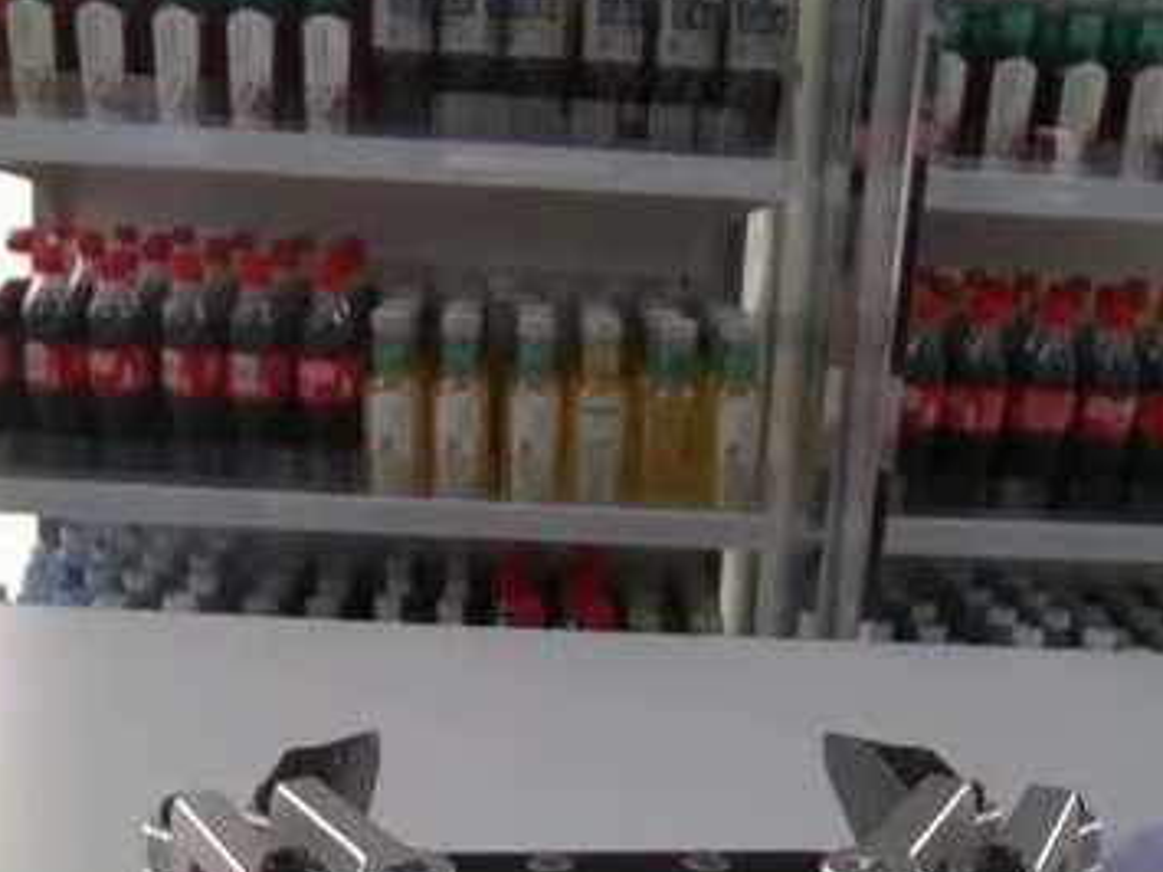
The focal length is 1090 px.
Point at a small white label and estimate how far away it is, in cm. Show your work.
Position in the image: (181, 86)
Opposite edges: (178, 8), (178, 122)
Span in pixels = 122 - 8 = 114 px
Actual span ≈ 10.7 cm
Distance from the camera = focal length × actual span / span in pixels = 1090 × 10.7 / 114 = 102.3 cm
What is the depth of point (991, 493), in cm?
117.3
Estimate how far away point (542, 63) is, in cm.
108.4
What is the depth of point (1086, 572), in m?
1.428
